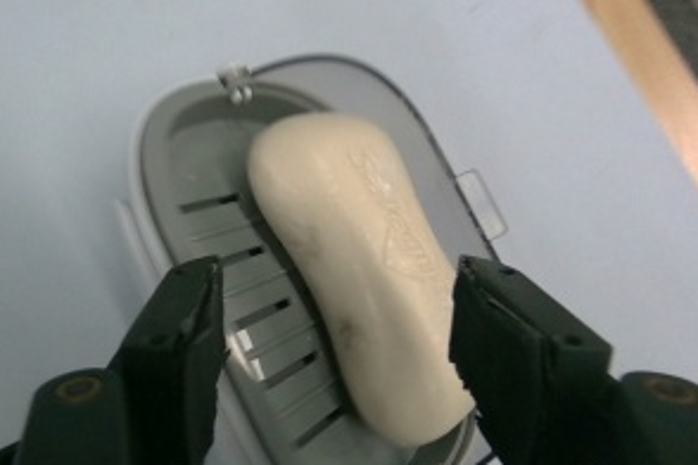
1. The soap less wide than 2 centimetres?
No
2. Give an estimate of the overall length of the soap. (Unit: centimetres) Reply in plain English.
The estimate for the length of the soap is 9.7 centimetres.
3. Work out how far the soap is from the camera's viewpoint. (Unit: centimetres) Reply in plain English.
The soap sits 14.3 centimetres from the camera.
